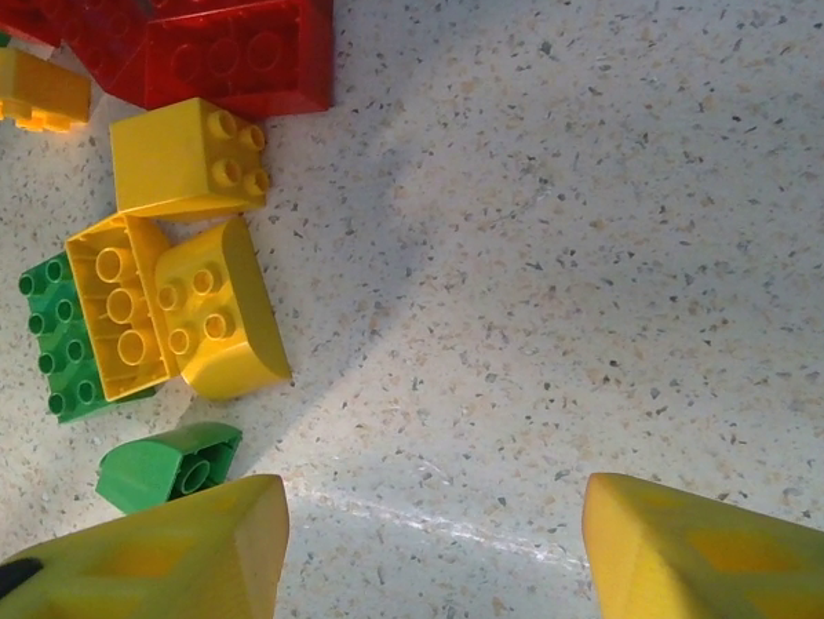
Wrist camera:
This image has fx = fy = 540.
[request] If you counted objects on each side of the photo's vertical midline, which side's count, left or right, would include the yellow brick at pixel (186, 157)?
[reply] left
[request] Is the left half of the image free of the yellow brick at pixel (186, 157)?
[reply] no
